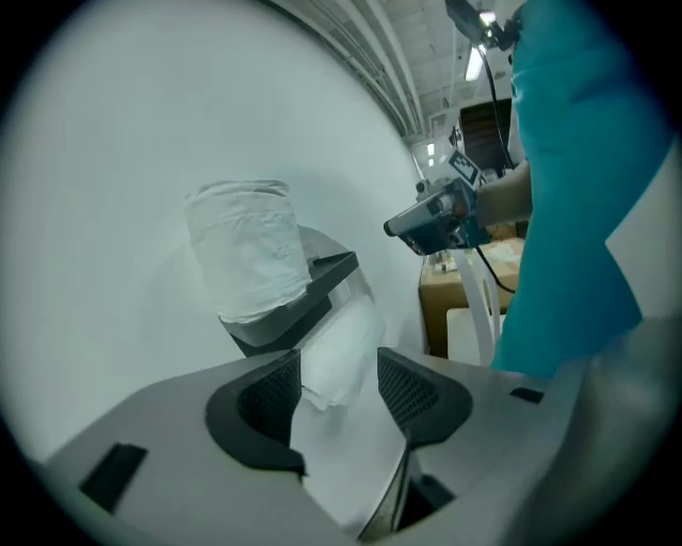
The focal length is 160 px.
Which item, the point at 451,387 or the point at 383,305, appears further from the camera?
the point at 383,305

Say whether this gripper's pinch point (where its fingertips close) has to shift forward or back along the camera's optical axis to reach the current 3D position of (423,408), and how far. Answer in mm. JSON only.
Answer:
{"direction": "back", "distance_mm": 58}

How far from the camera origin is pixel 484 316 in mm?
420

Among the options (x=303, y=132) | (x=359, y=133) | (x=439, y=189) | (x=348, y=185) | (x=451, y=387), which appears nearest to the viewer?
(x=451, y=387)

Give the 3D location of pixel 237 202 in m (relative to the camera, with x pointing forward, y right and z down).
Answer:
(0.099, -0.075, -0.050)

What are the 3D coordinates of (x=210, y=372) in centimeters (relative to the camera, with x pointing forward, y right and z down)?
(4.8, -5.3, 4.1)

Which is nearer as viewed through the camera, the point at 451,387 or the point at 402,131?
the point at 451,387

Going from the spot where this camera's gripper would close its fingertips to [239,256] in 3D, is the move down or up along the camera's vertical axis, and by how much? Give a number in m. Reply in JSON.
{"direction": "up", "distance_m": 0.065}

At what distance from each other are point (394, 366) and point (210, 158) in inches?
11.41

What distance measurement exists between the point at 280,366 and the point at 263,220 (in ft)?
0.325

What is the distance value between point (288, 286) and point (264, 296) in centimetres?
2.0

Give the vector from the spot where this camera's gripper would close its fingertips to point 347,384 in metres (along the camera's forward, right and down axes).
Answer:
(0.025, -0.002, 0.053)

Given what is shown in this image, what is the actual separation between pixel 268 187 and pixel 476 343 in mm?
856

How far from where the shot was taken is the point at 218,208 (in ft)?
0.311

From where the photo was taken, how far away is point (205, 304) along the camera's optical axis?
0.456ft

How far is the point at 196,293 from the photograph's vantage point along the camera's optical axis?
133mm

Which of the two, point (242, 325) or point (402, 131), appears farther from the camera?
point (402, 131)

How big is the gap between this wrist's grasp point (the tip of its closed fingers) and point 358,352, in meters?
0.057

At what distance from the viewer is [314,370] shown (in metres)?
0.127

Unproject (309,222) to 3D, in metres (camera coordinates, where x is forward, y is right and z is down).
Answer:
(0.283, -0.059, -0.091)

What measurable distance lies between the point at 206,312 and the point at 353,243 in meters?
0.327

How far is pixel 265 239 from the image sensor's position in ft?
0.370

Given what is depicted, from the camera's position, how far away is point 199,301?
5.32 inches

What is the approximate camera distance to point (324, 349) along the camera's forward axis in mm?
146

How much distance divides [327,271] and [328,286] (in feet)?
0.056

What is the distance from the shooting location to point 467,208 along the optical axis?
0.194m

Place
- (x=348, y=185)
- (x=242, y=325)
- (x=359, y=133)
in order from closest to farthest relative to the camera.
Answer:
1. (x=242, y=325)
2. (x=348, y=185)
3. (x=359, y=133)
